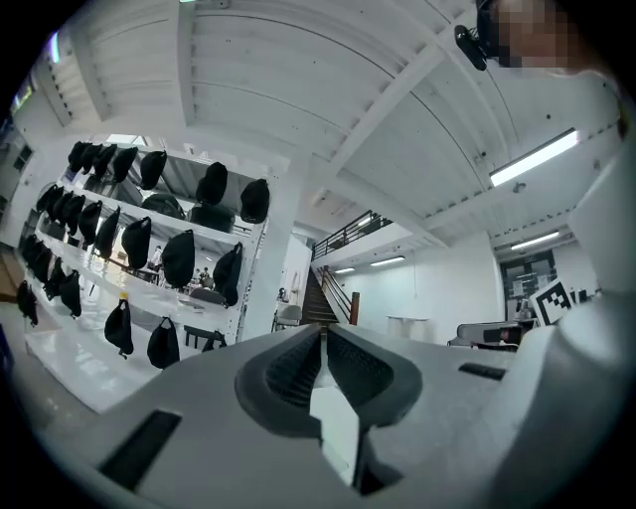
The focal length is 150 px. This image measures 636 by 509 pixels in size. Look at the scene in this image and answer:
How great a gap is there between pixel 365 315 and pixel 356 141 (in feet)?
15.331

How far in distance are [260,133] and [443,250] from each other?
4191mm

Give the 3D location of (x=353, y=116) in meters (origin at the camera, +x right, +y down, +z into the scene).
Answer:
(0.317, -1.320, 1.144)

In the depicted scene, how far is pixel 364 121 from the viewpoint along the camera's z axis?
111.6 centimetres

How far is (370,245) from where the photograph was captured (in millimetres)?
3741

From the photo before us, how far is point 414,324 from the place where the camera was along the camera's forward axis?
9.545 ft

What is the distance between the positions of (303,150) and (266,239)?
3.900 feet

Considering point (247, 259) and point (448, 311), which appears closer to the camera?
point (247, 259)

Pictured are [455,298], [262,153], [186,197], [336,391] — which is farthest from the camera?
[455,298]

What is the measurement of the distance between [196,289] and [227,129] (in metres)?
1.696

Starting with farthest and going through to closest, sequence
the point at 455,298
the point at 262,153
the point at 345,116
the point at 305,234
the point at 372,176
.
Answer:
the point at 305,234
the point at 455,298
the point at 372,176
the point at 262,153
the point at 345,116

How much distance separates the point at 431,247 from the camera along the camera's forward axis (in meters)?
3.295

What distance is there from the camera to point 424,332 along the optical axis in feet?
8.777

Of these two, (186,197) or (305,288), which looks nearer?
(186,197)

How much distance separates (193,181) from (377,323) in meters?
4.908

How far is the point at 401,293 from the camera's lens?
12.100 feet

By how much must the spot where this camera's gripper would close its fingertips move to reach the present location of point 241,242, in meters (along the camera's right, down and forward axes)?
(-0.390, -0.103, 0.566)

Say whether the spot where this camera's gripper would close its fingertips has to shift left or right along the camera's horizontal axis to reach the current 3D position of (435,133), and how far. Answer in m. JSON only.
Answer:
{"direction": "right", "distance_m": 1.165}

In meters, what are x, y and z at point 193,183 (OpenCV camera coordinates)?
(-0.963, -0.521, 0.869)

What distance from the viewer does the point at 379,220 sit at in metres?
3.858

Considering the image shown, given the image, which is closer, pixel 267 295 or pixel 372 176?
pixel 267 295

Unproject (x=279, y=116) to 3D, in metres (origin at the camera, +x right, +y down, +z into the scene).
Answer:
(-0.423, -1.401, 1.203)

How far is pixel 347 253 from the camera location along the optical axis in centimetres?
460.0

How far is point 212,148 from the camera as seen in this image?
128.3cm

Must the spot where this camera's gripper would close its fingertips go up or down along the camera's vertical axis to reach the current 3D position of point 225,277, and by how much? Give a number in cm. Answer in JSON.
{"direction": "down", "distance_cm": 5.4}

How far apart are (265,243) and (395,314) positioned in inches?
154.89

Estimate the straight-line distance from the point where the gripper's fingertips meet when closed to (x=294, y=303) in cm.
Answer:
317.9
